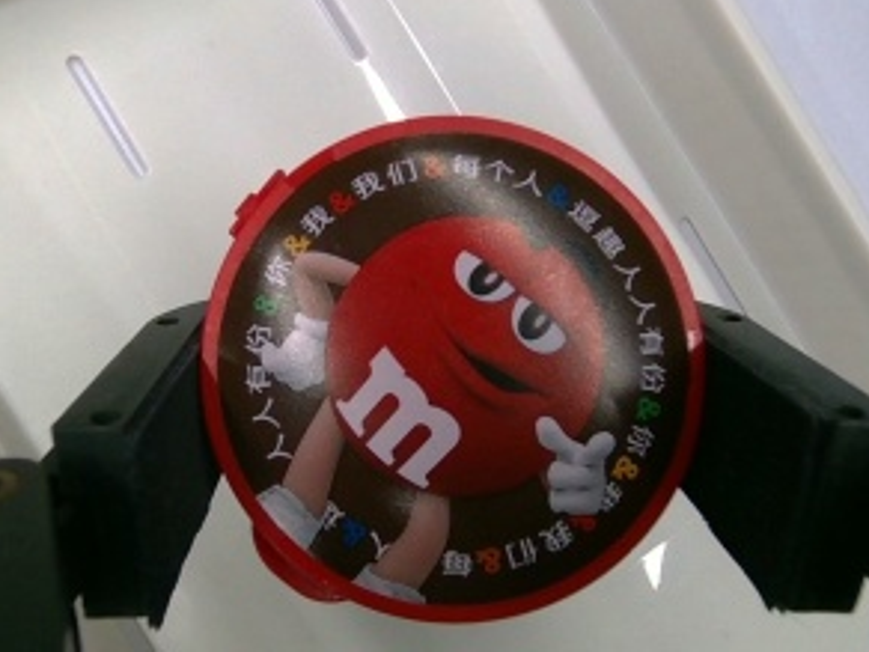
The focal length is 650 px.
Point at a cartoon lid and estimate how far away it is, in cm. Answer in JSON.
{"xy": [456, 355], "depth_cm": 7.9}
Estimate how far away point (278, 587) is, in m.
0.158
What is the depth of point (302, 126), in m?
0.169
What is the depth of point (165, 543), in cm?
7.2
